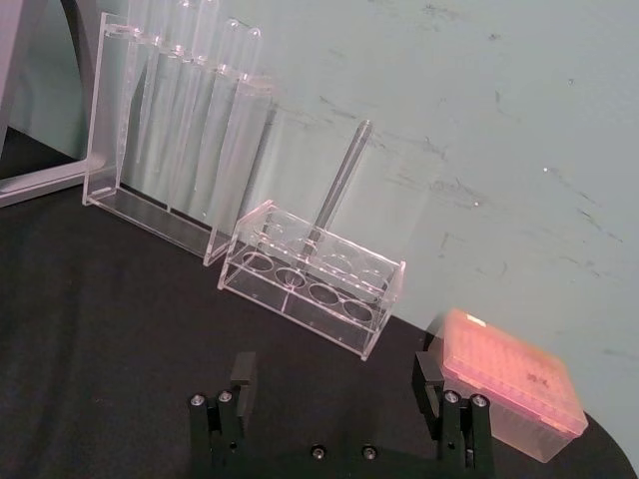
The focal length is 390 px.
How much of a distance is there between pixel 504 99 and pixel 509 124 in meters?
0.021

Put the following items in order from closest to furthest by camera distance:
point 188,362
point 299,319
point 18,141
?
point 188,362
point 299,319
point 18,141

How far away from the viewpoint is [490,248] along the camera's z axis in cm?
37.8

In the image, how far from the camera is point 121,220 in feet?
1.332

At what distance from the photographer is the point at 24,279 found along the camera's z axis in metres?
0.294

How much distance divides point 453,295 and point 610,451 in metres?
0.202

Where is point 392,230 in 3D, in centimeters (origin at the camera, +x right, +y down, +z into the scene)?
(7.7, -1.0, 40.0)

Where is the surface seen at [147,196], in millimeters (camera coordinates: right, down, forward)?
(-202, -52, 467)

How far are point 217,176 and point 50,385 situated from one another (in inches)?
10.19

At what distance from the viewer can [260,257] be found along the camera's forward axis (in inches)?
16.17

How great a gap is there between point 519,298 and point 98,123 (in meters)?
0.445

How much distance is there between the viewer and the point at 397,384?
1.134ft

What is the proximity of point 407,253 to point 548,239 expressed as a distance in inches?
5.08

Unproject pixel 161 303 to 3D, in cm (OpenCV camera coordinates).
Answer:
(-12.9, 5.3, 32.4)

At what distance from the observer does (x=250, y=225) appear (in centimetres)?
38.0

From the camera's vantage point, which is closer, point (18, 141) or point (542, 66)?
point (542, 66)

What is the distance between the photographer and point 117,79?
1.216 feet

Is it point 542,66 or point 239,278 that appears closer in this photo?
point 542,66

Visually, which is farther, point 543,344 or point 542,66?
point 543,344

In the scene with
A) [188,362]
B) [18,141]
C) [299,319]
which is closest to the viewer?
[188,362]

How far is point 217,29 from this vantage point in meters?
0.327

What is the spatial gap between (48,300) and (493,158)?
1.241ft

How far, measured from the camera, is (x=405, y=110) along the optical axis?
1.164ft
